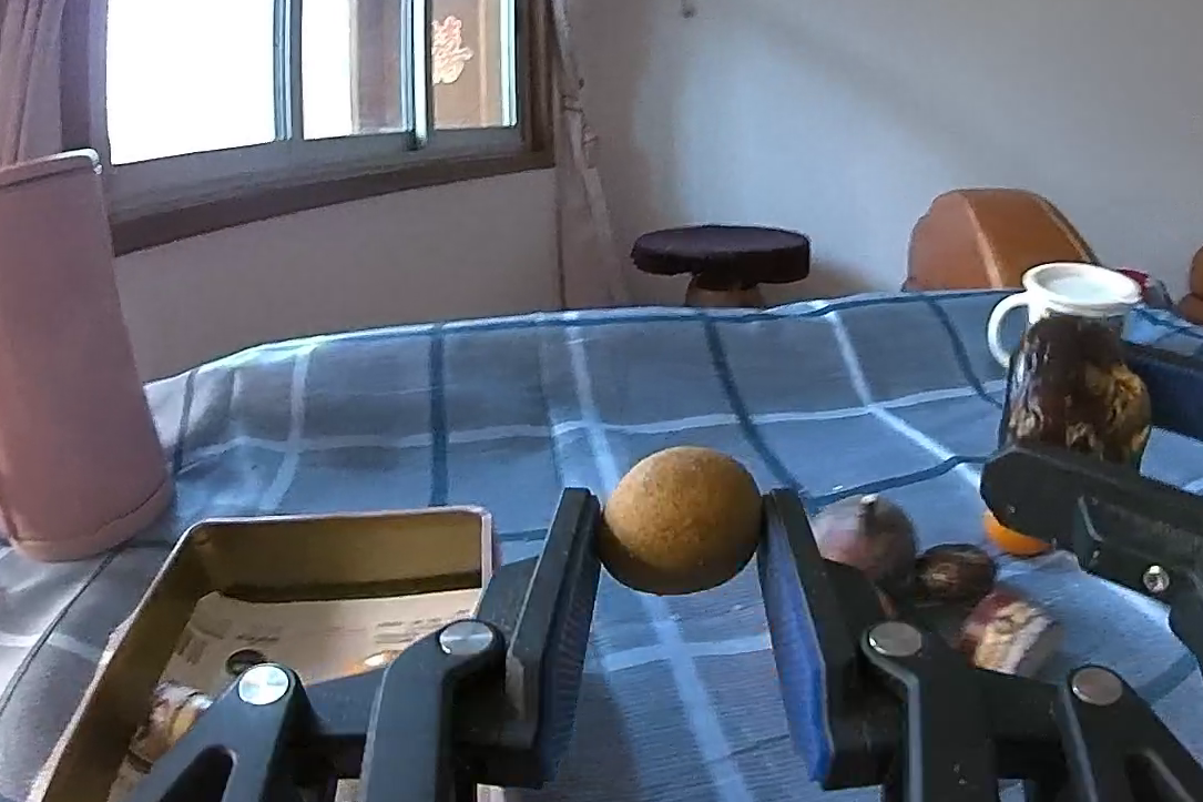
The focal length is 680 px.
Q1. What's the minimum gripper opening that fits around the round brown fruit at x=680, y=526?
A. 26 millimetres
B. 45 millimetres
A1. A. 26 millimetres

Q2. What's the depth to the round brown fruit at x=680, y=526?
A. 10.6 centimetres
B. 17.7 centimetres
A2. A. 10.6 centimetres

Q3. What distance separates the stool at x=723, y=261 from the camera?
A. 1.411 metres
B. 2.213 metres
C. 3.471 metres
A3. B. 2.213 metres

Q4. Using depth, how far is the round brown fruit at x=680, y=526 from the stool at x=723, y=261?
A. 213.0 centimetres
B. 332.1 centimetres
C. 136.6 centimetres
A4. A. 213.0 centimetres

